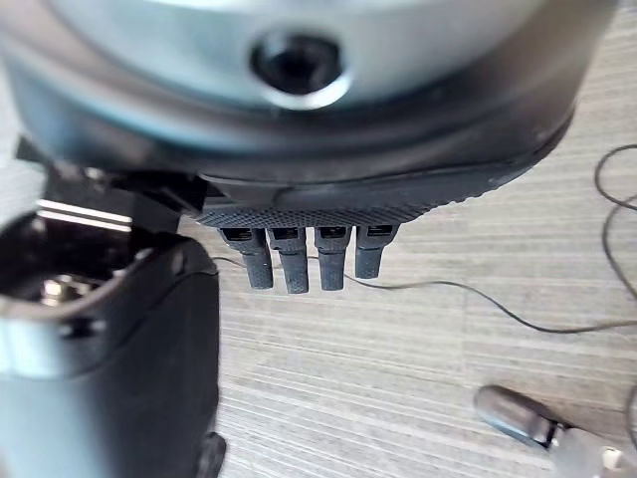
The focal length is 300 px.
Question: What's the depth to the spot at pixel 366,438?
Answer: Its depth is about 0.576 meters.

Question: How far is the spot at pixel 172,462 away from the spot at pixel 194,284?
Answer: About 0.039 meters, straight-line.

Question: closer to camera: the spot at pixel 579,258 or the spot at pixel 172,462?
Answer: Should be the spot at pixel 172,462.

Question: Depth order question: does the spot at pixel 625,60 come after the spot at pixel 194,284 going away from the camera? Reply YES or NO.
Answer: YES.

